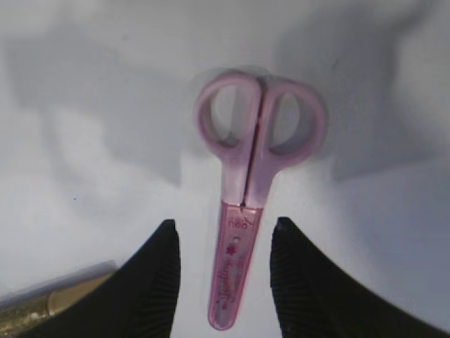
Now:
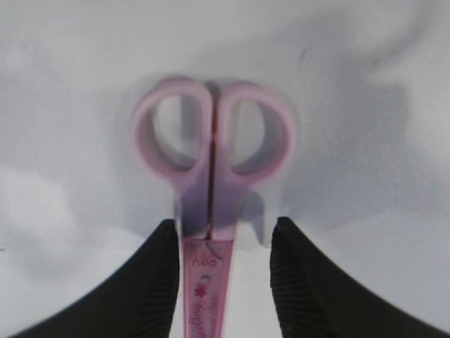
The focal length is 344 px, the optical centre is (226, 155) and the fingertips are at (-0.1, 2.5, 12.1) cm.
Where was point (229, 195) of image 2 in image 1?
[264, 171]
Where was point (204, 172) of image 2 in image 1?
[247, 150]
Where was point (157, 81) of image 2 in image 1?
[218, 73]
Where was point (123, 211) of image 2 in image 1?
[178, 172]
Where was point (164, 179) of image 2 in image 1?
[215, 153]
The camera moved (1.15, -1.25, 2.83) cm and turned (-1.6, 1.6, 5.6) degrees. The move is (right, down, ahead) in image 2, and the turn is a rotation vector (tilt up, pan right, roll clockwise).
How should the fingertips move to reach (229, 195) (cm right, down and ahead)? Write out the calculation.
In image 1: (264, 171)
Lens distortion: small
Without the rotation = (264, 171) rotated by (1.6, -1.6, -5.6) degrees = (255, 158)
Disparity in y = 158 − 195 = -37 px
Pixels from centre = 158 − 155 = 3 px
Depth = (focal length × move down − pixels from centre × move ahead) ÷ disparity = (344 × (-1.25) − 3 × 2.83) ÷ (-37) = (-430 − 8.49) ÷ (-37) = -438.49 ÷ (-37) = 11.9 cm
Right of the camera = (x − centre x) × depth ÷ focal length = (229 − 226) × 11.9 ÷ 344 = 0.1 cm
Down from the camera = (y − centre y) × depth ÷ focal length = (195 − 155) × 11.9 ÷ 344 = 1.4 cm
From the fingertips = (right, down, depth) − fingertips = (0.1, 1.4, 11.9) − (-0.1, 2.5, 12.1) = (0.2, -1.1, -0.2) cm
Between the fingers? maybe
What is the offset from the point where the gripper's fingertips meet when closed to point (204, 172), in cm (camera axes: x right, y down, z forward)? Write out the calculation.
In image 1: (247, 150)
Lens distortion: small
Without the rotation = (247, 150) rotated by (1.6, -1.6, -5.6) degrees = (236, 139)
Disparity in y = 139 − 172 = -33 px
Pixels from centre = 139 − 155 = -16 px
Depth = (focal length × move down − pixels from centre × move ahead) ÷ disparity = (344 × (-1.25) − (-16) × 2.83) ÷ (-33) = (-430 − (-45.28)) ÷ (-33) = -384.72 ÷ (-33) = 11.7 cm
Right of the camera = (x − centre x) × depth ÷ focal length = (204 − 226) × 11.7 ÷ 344 = -0.7 cm
Down from the camera = (y − centre y) × depth ÷ focal length = (172 − 155) × 11.7 ÷ 344 = 0.6 cm
From the fingertips = (right, down, depth) − fingertips = (-0.7, 0.6, 11.7) − (-0.1, 2.5, 12.1) = (-0.6, -1.9, -0.4) cm
Between the fingers? no
